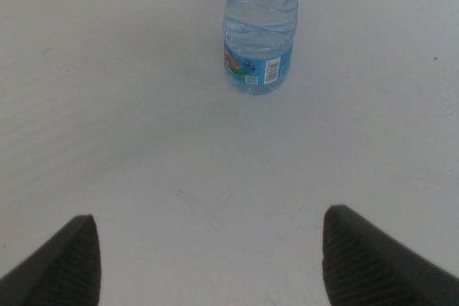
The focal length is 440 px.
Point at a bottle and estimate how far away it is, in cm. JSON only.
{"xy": [261, 4], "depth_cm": 33.2}
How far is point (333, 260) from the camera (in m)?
0.111
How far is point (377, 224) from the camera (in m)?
0.355
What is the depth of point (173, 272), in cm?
34.7
